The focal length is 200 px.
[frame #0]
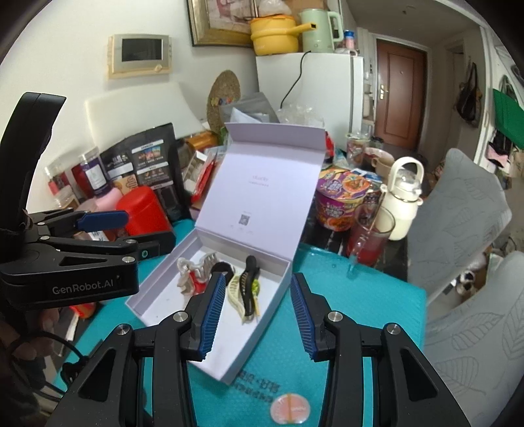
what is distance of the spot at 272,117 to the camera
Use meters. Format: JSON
{"value_m": 0.514}
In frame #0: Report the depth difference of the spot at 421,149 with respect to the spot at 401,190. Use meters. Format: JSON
{"value_m": 2.067}
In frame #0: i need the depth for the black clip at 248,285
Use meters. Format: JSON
{"value_m": 0.329}
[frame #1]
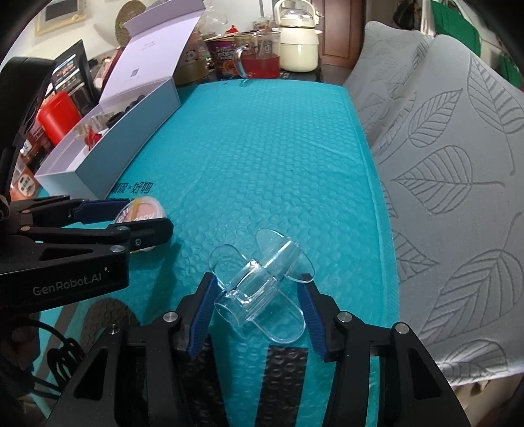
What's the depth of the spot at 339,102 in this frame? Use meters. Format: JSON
{"value_m": 0.228}
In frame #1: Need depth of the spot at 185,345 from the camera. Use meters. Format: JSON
{"value_m": 0.061}
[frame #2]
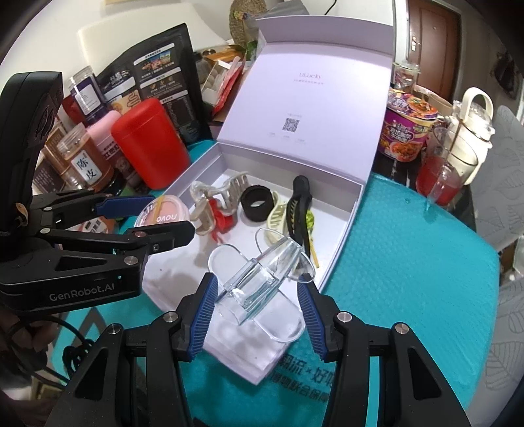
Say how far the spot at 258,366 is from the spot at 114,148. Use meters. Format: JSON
{"value_m": 0.407}
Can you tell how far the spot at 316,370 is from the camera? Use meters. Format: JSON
{"value_m": 0.157}
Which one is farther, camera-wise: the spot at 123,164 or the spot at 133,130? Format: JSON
{"value": "spot at 123,164"}
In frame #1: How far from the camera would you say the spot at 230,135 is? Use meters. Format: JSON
{"value_m": 0.216}
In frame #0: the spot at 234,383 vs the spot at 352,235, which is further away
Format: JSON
{"value": "spot at 352,235"}
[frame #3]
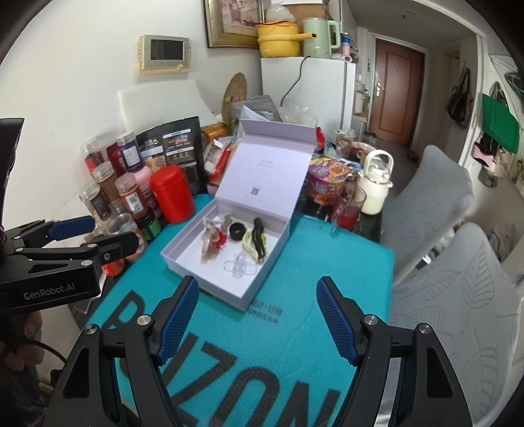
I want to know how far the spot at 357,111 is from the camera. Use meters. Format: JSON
{"value_m": 1.374}
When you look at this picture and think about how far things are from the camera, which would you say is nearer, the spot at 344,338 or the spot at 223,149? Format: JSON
{"value": "spot at 344,338"}
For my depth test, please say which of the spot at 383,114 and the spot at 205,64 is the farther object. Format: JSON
{"value": "spot at 383,114"}
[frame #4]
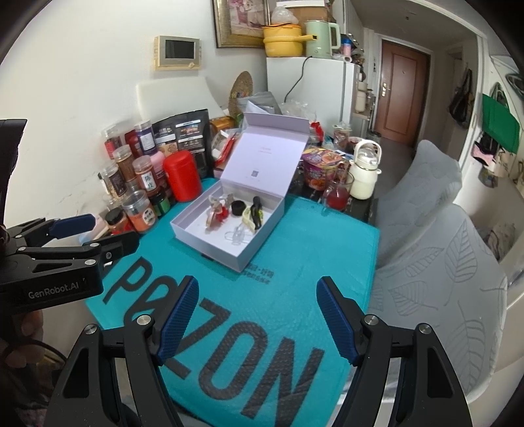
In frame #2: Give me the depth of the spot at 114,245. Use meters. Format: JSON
{"value_m": 0.085}
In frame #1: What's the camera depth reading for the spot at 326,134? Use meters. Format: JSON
{"value_m": 0.197}
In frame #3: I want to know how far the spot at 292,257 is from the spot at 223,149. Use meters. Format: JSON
{"value_m": 0.391}
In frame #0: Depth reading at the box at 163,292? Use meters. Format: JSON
{"value_m": 0.367}
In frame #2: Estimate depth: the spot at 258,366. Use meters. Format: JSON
{"value_m": 0.168}
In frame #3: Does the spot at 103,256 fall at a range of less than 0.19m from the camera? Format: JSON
{"value": true}
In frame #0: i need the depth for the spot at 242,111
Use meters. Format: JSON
{"value_m": 0.530}
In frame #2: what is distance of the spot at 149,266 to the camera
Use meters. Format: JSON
{"value_m": 0.252}
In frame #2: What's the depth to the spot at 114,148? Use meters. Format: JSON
{"value_m": 0.287}
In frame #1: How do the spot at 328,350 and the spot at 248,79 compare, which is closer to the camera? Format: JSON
{"value": "spot at 328,350"}
